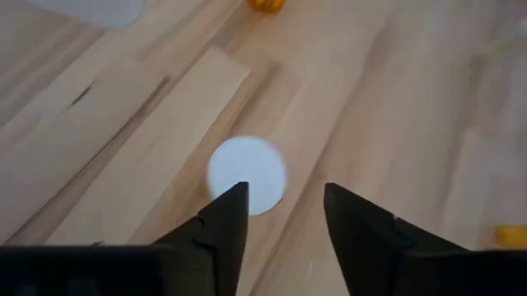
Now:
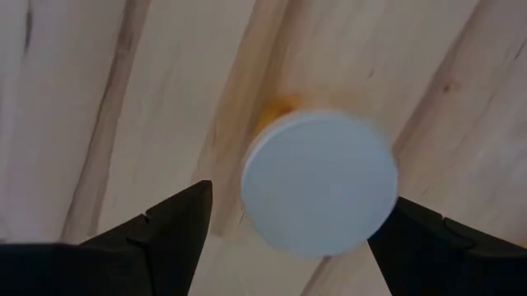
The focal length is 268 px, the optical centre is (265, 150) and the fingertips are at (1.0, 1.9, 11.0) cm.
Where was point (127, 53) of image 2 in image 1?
[138, 120]
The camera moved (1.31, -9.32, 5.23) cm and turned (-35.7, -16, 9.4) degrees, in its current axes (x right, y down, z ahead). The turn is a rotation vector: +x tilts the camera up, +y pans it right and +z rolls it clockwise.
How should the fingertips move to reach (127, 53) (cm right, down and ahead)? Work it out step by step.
Match in image 1: (138, 120)
Lens distortion: small
With the camera's turn undone = (138, 120) rotated by (35.7, 16, -9.4) degrees = (181, -54)
Disparity in y = -54 − 53 = -107 px
Pixels from centre = -54 − 150 = -204 px
Depth = (focal length × move down − pixels from centre × move ahead) ÷ disparity = (268 × (-9.32) − (-204) × 5.23) ÷ (-107) = (-2497.76 − (-1066.92)) ÷ (-107) = -1430.84 ÷ (-107) = 13.4 cm
Right of the camera = (x − centre x) × depth ÷ focal length = (127 − 265) × 13.4 ÷ 268 = -6.9 cm
Down from the camera = (y − centre y) × depth ÷ focal length = (53 − 150) × 13.4 ÷ 268 = -4.8 cm
Offset = (right, down, depth) − fingertips = (-6.9, -4.8, 13.4) − (1.0, 1.9, 11.0) = (-7.9, -6.7, 2.4) cm
Between the fingers? no
